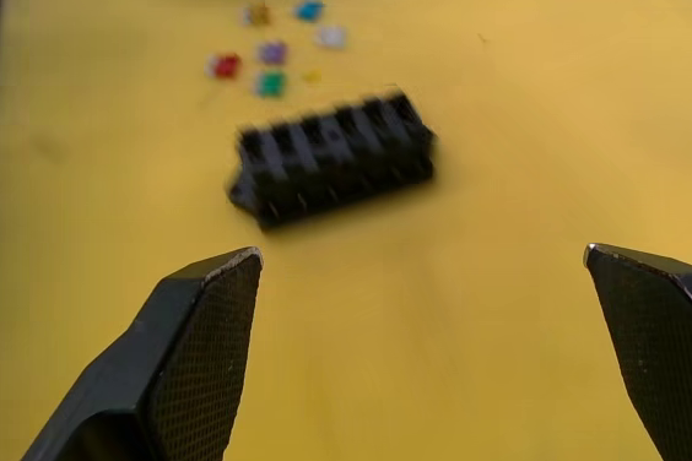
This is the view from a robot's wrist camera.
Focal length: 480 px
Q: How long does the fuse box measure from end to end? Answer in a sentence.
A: I'd guess 10.1 cm.
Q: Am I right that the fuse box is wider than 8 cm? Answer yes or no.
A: No
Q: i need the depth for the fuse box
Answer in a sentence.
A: It's about 21.6 cm away.
